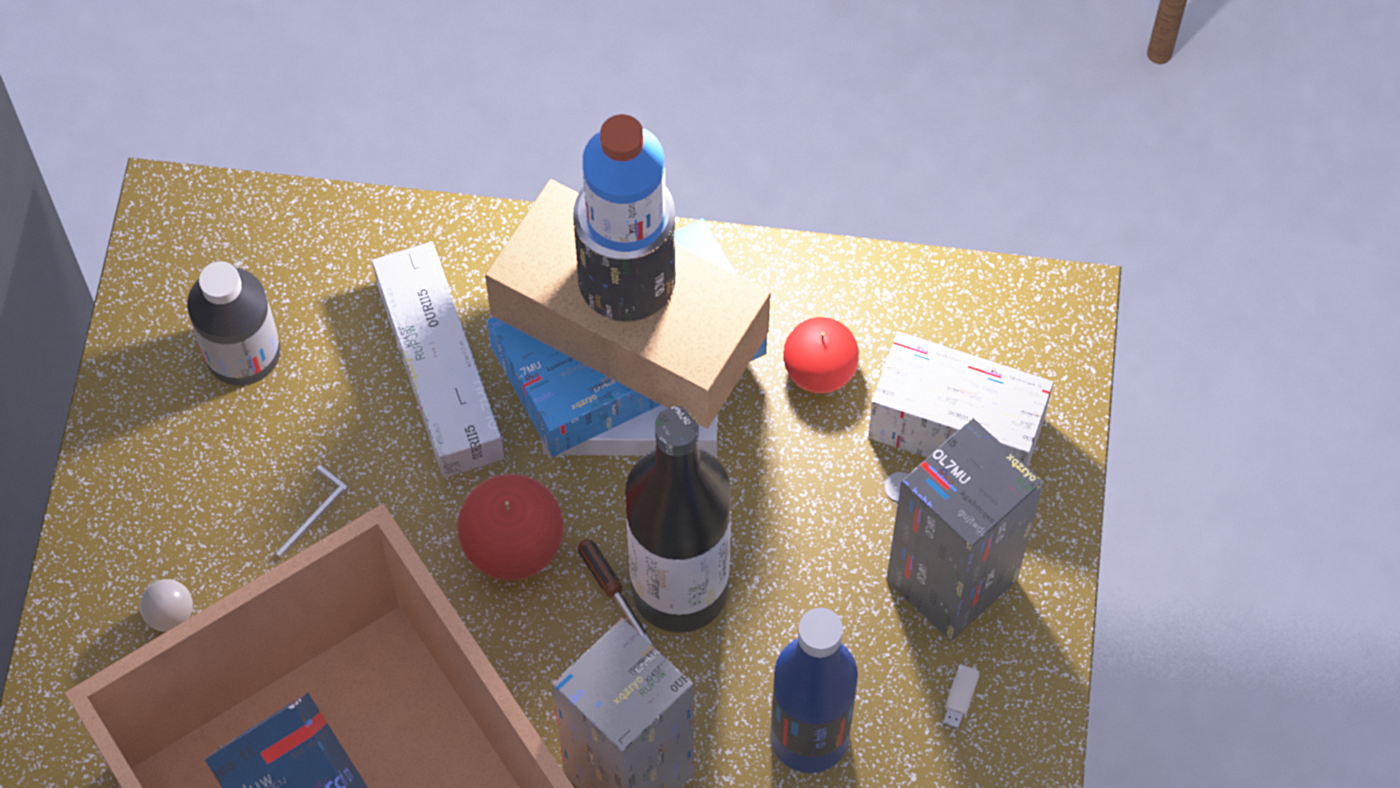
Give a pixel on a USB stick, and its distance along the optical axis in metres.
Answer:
(960,695), 2.256 metres

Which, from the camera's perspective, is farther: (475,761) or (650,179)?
(475,761)

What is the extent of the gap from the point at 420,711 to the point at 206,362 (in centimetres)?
34.0

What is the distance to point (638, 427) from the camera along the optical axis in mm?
2326

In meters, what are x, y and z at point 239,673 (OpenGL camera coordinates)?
(-0.342, -0.208, -2.214)

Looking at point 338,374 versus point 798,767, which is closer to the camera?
point 798,767

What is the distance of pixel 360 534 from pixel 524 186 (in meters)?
1.093

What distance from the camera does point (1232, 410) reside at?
307.1 cm

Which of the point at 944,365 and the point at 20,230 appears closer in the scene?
the point at 944,365

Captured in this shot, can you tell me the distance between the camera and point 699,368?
221.5 centimetres

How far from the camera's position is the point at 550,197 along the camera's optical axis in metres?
2.277

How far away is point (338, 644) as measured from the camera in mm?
2281

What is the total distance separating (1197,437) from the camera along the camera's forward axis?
3058 millimetres

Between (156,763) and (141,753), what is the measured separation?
1.9cm

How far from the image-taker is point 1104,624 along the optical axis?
2.972 m

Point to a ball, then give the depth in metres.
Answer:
[165, 604], 2.256 metres

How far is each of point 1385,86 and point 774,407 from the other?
1157mm

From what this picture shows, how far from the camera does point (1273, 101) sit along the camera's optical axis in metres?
3.226

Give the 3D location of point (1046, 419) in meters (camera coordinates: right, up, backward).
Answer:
(0.275, -0.020, -2.363)
